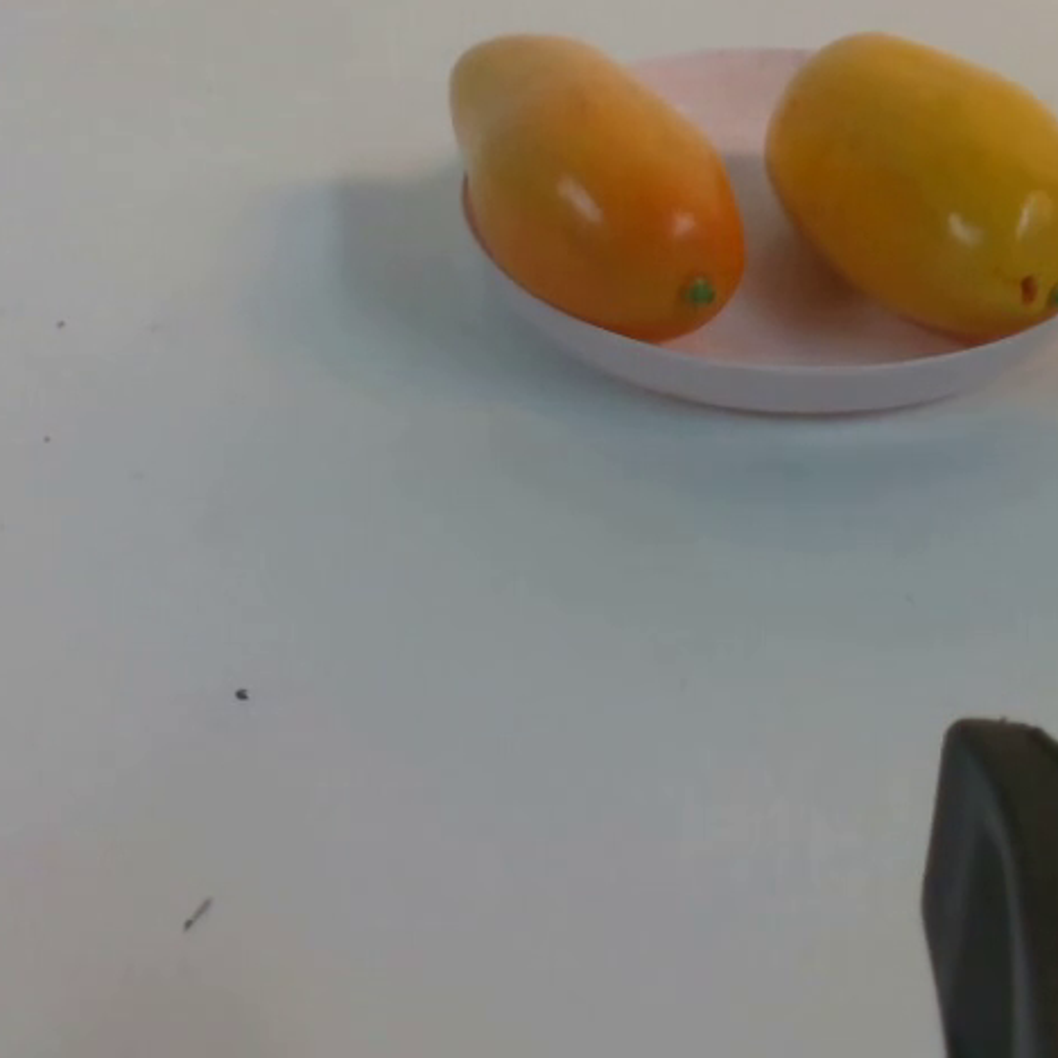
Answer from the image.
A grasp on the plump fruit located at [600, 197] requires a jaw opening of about 6.0cm.
